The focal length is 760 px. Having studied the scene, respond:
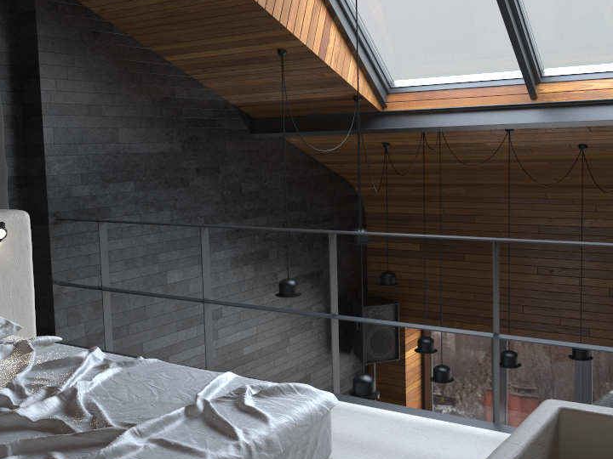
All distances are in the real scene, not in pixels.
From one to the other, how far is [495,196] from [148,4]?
4.41m

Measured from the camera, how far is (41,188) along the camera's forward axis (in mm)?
5360

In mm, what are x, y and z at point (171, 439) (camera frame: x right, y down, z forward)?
(-351, 545, 1964)

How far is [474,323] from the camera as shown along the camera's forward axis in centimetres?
862

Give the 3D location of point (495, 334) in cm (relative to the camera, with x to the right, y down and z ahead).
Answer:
(92, 51, 369)

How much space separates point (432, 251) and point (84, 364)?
6.64m

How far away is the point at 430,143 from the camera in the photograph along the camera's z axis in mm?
7105

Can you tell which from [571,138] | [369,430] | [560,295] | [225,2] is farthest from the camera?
[560,295]

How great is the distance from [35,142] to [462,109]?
10.9ft

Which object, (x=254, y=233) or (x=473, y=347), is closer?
(x=254, y=233)

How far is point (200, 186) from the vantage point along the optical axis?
6693 mm

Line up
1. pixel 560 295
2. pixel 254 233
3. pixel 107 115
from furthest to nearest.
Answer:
pixel 560 295
pixel 254 233
pixel 107 115

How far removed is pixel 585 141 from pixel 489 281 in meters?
2.49

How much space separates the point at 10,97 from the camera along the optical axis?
5294 mm

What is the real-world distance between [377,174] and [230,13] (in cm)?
353

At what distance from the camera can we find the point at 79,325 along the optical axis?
563cm

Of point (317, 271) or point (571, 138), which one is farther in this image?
point (317, 271)

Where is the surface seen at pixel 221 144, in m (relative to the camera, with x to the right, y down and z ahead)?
(-0.78, -0.78, 6.91)

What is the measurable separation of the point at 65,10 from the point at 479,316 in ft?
18.1

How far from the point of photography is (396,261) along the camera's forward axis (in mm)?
9092

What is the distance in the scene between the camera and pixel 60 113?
213 inches

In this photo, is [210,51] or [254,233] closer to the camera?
[210,51]

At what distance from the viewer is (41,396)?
2282 mm
